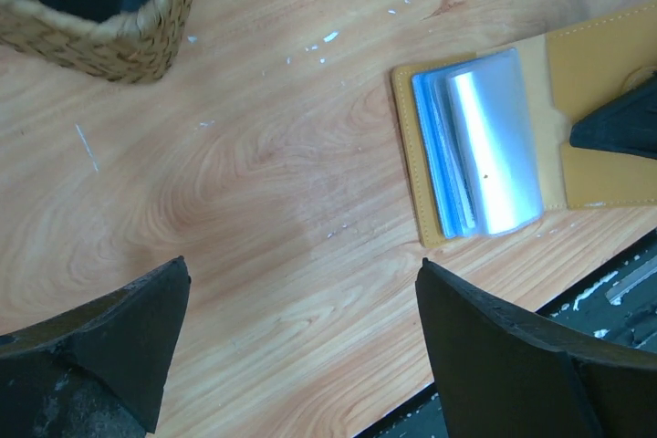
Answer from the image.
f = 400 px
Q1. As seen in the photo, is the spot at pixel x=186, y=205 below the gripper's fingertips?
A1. no

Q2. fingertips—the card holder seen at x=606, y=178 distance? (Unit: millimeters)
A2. 186

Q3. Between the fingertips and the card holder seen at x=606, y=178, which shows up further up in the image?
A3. the card holder seen at x=606, y=178

